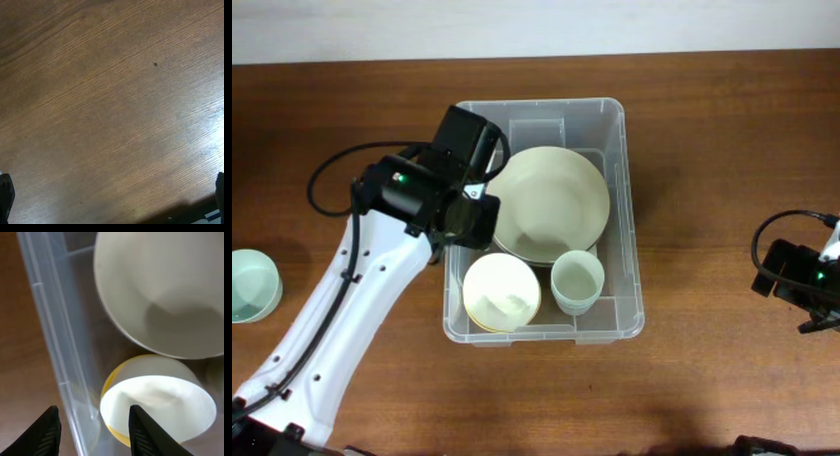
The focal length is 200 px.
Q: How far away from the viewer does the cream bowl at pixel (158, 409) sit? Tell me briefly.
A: Looks like 25.7 cm.
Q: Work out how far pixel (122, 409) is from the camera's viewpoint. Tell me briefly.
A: Approximately 23.6 cm.
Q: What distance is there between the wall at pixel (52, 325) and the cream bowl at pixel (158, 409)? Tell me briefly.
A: Looks like 17.0 cm.
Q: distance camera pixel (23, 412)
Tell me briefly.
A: Depth: 30.3 cm.
